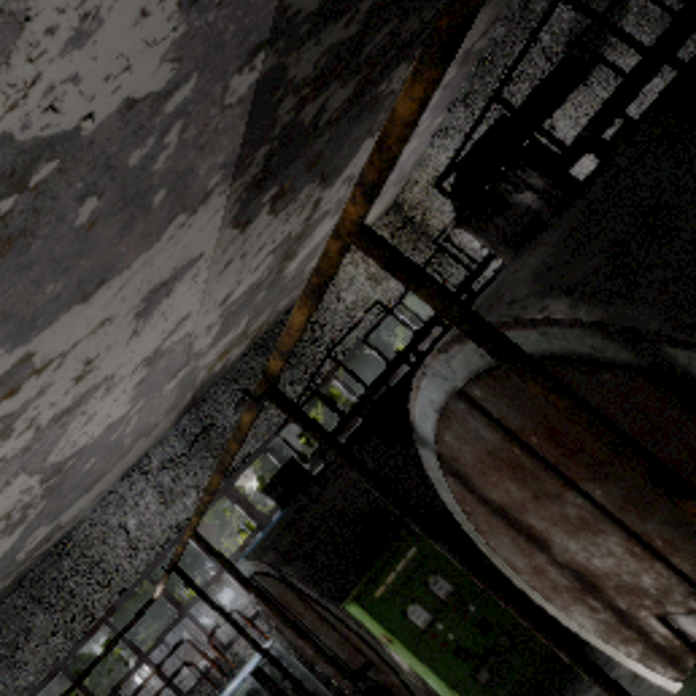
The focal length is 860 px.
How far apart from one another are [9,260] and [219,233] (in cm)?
510

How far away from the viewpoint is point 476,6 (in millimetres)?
3228

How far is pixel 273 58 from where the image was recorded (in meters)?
9.12

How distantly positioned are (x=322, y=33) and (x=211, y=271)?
14.0ft

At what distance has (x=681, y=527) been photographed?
5.27m

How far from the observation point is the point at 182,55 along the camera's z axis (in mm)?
7241

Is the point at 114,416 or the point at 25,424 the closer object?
the point at 25,424

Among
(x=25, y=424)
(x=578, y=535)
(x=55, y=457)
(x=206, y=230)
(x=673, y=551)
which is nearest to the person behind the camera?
(x=673, y=551)

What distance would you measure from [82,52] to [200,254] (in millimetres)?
6059

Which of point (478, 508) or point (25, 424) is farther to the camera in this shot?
point (25, 424)

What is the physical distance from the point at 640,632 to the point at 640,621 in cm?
15

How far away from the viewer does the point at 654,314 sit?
14.9 ft

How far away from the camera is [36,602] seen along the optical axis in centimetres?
1746

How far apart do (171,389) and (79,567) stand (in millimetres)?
4833

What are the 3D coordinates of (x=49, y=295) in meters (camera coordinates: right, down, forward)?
(-3.02, -0.53, 8.29)

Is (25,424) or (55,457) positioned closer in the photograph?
(25,424)

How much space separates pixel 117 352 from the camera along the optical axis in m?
11.7

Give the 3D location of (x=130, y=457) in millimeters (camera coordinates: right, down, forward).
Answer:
(-4781, 2377, 18143)

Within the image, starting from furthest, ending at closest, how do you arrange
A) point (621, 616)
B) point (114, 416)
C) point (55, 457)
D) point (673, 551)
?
point (114, 416)
point (55, 457)
point (621, 616)
point (673, 551)

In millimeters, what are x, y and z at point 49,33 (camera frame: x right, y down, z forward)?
(-1946, -2038, 5391)

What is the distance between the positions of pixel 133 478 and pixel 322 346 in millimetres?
5809

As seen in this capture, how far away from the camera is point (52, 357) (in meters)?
9.60

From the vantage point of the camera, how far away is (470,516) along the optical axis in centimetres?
678
